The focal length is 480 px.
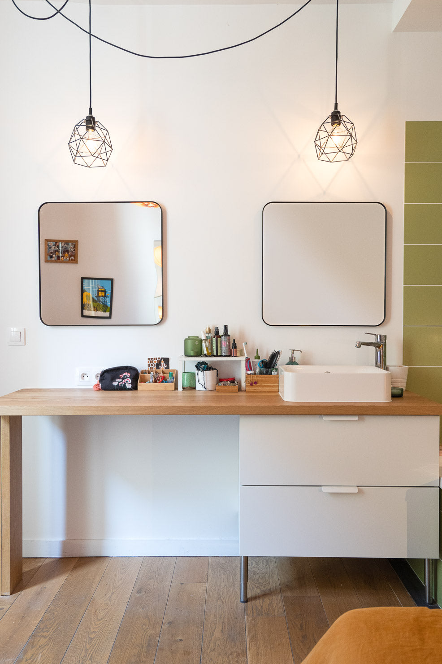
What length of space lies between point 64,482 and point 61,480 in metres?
0.02

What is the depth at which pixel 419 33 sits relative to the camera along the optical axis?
241cm

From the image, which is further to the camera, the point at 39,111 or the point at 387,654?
the point at 39,111

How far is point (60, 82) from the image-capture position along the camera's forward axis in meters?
2.41

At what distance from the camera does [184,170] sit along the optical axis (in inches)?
95.5

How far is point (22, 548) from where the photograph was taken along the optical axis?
2.29 m

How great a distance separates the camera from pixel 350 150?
7.88ft

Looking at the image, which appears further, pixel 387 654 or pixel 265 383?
pixel 265 383

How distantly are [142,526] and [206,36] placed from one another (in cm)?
249

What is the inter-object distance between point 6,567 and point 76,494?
0.47m

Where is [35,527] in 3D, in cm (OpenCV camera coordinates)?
(-95, 100, 249)

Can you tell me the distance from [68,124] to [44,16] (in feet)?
1.79

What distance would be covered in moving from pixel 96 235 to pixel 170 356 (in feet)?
2.34

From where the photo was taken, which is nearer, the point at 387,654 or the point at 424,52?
the point at 387,654

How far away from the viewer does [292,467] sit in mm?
2003

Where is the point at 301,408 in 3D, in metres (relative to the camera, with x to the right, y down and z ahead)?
(0.32, 0.31, 1.96)

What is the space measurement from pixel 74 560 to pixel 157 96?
2365mm

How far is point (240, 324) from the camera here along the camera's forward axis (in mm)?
2457

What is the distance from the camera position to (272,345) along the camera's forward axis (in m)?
2.46

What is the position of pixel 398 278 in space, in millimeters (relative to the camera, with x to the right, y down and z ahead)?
(889, -267, 2445)

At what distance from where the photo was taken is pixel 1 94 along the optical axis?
7.86 ft
